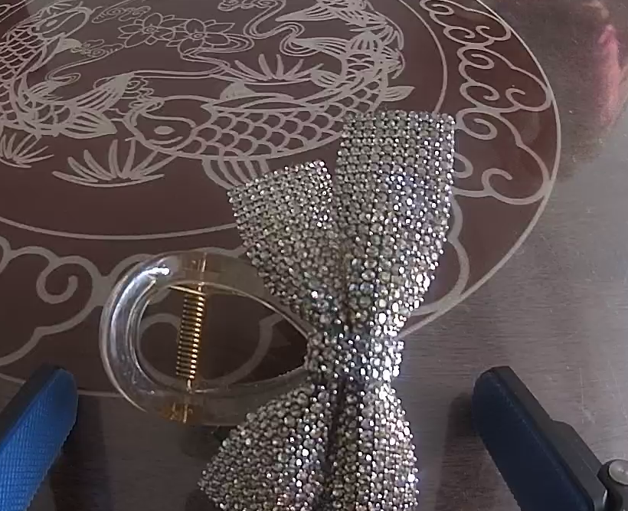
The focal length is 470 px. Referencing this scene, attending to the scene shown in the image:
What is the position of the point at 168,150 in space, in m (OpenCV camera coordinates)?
(-0.054, -0.039, 0.167)

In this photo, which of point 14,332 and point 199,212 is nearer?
point 14,332

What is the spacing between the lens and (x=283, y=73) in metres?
0.197

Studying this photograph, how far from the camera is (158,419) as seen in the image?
4.59 inches

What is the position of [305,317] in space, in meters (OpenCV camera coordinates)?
(-0.001, 0.012, 0.089)

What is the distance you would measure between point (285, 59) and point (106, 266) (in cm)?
12.5

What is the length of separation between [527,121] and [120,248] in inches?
7.05

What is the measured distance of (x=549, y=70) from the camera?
0.734 ft

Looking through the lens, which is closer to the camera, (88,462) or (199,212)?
(88,462)

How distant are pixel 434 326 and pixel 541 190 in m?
0.080

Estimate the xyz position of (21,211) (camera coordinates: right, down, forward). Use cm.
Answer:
(-10.6, -1.5, 14.7)

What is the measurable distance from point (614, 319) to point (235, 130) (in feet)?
0.519

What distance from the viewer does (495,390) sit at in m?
0.109

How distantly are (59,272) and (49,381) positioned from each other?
49mm

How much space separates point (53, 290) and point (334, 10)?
20.0cm

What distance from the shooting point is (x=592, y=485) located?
0.068m

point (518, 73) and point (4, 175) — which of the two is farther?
point (518, 73)

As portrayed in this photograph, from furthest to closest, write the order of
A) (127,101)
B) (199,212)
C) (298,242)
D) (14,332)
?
(127,101) > (199,212) > (14,332) > (298,242)

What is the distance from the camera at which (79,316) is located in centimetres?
12.9

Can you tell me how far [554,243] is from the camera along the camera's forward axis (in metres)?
0.159

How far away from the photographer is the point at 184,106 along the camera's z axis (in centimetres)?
18.2

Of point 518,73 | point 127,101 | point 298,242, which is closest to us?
point 298,242

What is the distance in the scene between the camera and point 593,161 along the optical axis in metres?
0.186
